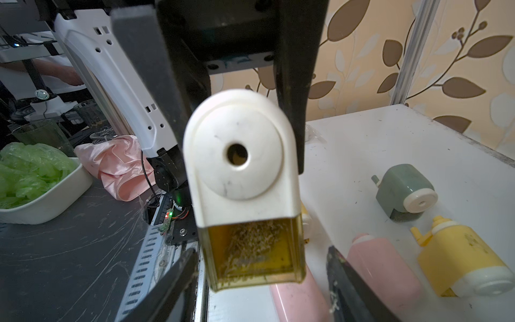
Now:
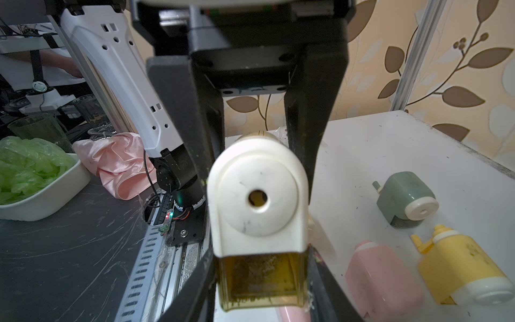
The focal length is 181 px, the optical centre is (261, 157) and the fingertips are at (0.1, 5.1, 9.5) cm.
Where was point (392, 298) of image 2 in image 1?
[389, 289]
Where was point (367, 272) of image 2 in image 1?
[364, 264]
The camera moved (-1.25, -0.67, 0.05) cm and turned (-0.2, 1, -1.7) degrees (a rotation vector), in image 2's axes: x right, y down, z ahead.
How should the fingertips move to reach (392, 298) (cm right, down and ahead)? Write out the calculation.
Same point in image 1: (389, 289)
Lens distortion: small
Corrected for the turn = (389, 289) rotated by (0.2, -1, 1.7) degrees = (380, 290)
Parallax in x = 380 - 392 = -12 px
Pixels from centre = 380 - 261 = 119 px
Depth = (focal length * move right - pixels from centre * move ahead) / parallax = (181 * (-1.25) - 119 * 0.05) / (-12) = (-226.25 - 5.95) / (-12) = -232.2 / (-12) = 19.3 cm
Right of the camera: about 13.9 cm
Down from the camera: about 14.0 cm
From the fingertips = (right, down, depth) - fingertips = (13.9, 14.0, 19.3) - (0.1, 5.1, 9.5) = (13.8, 8.9, 9.8) cm
Is that point where the fingertips would close? no
